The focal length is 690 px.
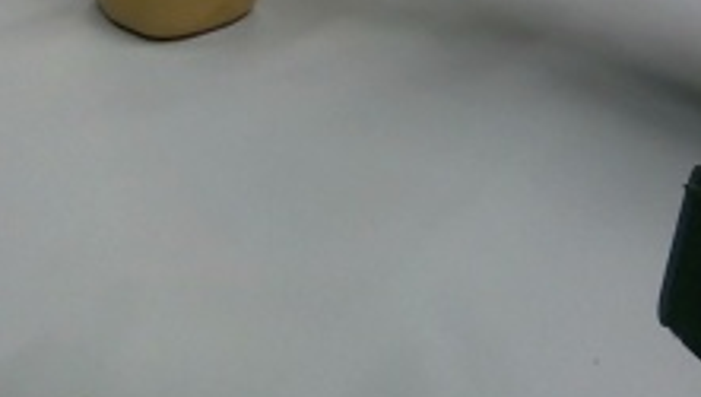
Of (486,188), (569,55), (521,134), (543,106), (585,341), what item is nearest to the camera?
(585,341)

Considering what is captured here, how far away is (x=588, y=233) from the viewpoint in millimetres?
266

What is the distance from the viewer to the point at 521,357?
21.5 centimetres

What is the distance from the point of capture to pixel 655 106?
0.352 meters

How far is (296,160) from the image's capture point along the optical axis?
26.3cm

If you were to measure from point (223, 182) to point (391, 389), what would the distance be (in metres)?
0.094

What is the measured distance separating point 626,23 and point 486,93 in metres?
0.146

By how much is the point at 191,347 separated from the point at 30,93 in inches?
5.40

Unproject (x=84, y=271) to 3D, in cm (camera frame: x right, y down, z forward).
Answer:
(-8.1, 2.2, 20.1)

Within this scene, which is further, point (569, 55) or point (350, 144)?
point (569, 55)

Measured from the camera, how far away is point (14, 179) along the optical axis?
8.79 inches

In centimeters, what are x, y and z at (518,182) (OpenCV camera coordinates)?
(6.5, -0.7, 28.1)

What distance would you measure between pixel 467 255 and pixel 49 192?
0.144 metres

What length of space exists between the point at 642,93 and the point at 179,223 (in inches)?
9.78

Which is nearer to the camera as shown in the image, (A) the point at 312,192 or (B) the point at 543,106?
(A) the point at 312,192

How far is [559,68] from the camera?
0.364 m

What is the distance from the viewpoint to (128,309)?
19.4cm

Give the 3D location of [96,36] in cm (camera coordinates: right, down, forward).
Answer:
(-11.7, -7.4, 30.2)

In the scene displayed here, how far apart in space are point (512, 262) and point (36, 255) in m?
0.156

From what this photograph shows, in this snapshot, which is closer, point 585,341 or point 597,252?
point 585,341

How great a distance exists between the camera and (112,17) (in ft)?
1.003

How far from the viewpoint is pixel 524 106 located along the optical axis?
327mm

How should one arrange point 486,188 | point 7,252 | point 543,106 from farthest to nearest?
point 543,106 > point 486,188 > point 7,252
